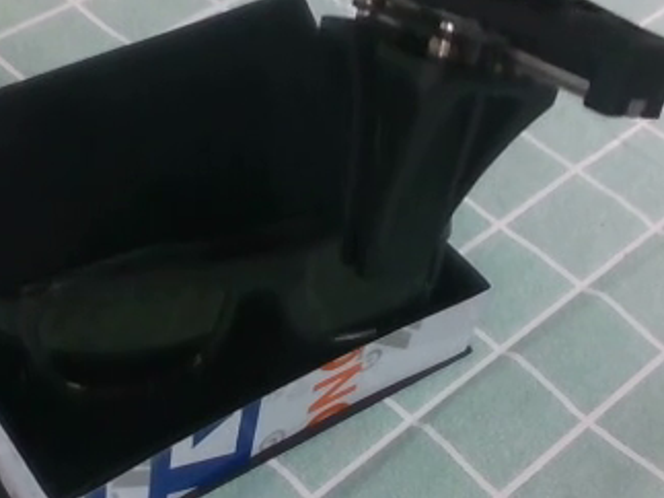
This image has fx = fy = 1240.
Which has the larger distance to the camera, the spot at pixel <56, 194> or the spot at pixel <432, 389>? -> spot at pixel <432, 389>
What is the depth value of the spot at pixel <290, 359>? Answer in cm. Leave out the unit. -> 37.6
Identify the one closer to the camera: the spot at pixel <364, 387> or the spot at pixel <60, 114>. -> spot at pixel <60, 114>
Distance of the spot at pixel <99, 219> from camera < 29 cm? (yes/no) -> no
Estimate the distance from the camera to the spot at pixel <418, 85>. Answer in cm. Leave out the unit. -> 33.7
